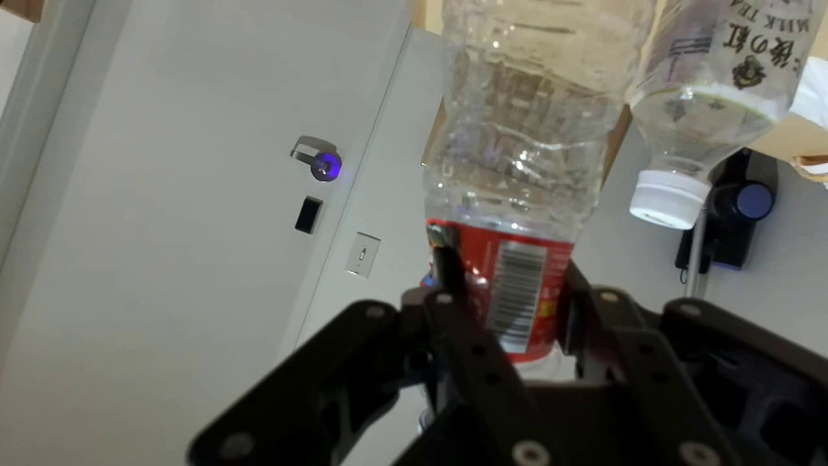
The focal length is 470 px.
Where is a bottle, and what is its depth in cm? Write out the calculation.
Position in the image: (714, 92)
Edge pixels: (643, 78), (775, 124)
Apparent size = sqrt((775 - 643)**2 + (124 - 78)**2) = 140 px
Physical size ~ 5.9 cm
Distance = focal length * physical size / apparent size = 470 * 5.9 / 140 = 19.8 cm
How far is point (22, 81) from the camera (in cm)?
134.6
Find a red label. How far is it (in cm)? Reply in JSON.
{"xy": [515, 264], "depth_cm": 14.3}
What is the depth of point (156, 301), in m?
1.481
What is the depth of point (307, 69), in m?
1.461
